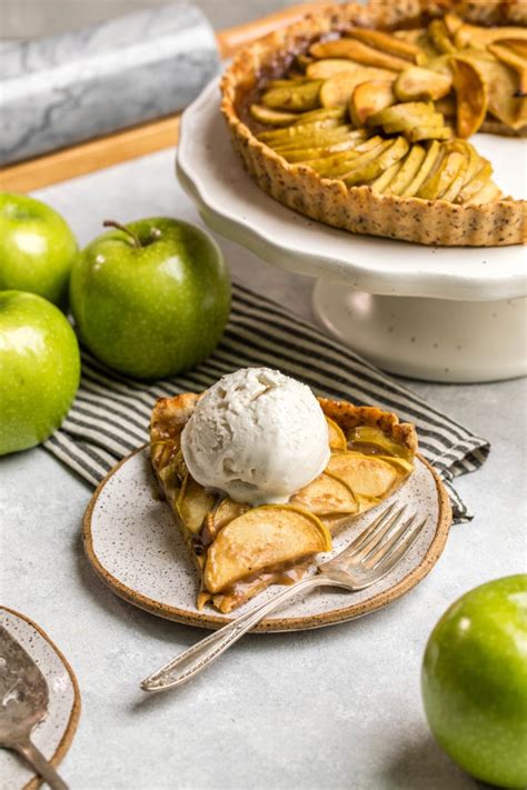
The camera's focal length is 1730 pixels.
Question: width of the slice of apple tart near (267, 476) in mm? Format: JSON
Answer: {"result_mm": 115}

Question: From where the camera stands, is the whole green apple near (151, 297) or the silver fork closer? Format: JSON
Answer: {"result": "silver fork"}

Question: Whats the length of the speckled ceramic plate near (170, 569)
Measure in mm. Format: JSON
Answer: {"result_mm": 158}

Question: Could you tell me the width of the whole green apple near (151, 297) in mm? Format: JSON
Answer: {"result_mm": 87}

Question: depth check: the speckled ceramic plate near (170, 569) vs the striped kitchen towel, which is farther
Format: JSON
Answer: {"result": "striped kitchen towel"}

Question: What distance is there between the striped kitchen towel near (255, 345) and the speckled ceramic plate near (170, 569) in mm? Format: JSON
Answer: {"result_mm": 224}

